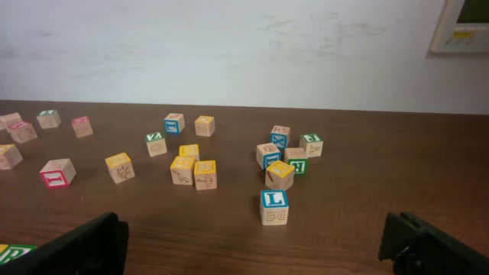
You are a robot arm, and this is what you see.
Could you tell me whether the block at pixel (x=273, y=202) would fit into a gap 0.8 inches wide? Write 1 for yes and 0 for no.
0
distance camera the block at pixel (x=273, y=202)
Around 11.8 inches.
